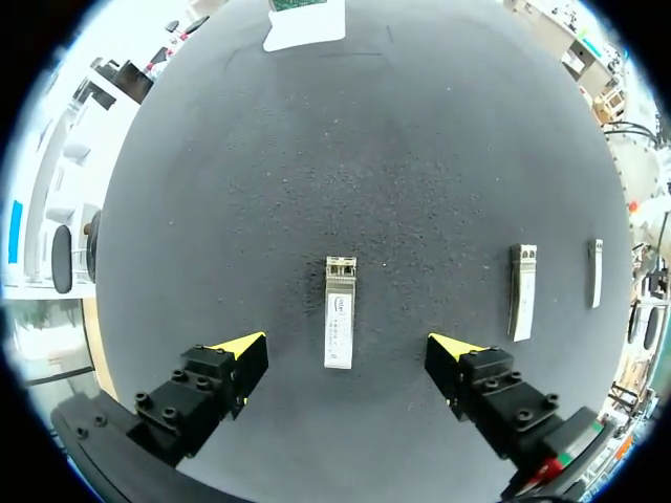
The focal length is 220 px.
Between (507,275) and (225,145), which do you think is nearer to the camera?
(507,275)

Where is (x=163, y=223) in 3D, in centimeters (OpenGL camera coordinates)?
(-13.6, 2.4, -12.2)

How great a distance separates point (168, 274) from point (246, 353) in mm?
94

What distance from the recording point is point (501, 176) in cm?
10.4

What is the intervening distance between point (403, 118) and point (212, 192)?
0.13m

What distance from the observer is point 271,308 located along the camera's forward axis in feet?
0.36

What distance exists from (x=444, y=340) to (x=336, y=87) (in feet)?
0.54

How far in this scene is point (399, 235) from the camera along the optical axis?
0.11m

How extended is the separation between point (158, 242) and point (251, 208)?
0.09m

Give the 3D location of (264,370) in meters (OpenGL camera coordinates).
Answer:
(-0.043, -0.061, -0.101)

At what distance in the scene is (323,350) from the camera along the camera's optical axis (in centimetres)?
10.4

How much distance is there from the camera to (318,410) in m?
0.10

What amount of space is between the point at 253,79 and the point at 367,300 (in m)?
0.20

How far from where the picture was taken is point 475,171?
106mm

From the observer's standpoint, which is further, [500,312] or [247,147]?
[247,147]

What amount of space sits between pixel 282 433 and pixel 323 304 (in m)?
0.09

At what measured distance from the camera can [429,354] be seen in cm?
9.1

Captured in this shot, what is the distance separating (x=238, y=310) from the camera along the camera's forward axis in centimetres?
11.0

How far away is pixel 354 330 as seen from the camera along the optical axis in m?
0.10

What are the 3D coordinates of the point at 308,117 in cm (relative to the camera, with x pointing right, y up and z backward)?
(-2.3, 8.8, -11.9)

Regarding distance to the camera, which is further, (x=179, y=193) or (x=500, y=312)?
(x=179, y=193)
